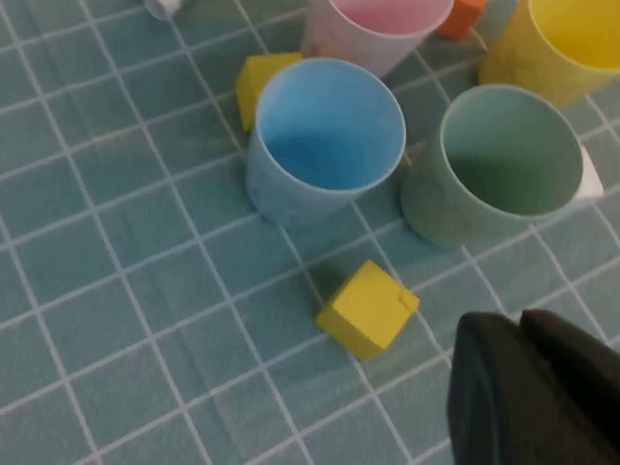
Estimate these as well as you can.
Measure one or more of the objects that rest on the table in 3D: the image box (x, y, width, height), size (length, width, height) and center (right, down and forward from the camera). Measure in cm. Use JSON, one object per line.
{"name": "yellow cube", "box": [317, 261, 102, 99], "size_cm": [3.8, 3.6, 3.6], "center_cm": [2.7, 4.4, 41.1]}
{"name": "blue cup", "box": [246, 59, 160, 166], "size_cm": [7.2, 6.8, 8.8], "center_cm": [0.0, -4.0, 40.6]}
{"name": "green cup", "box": [400, 84, 183, 162], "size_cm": [7.3, 7.3, 8.3], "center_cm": [9.1, -2.9, 43.1]}

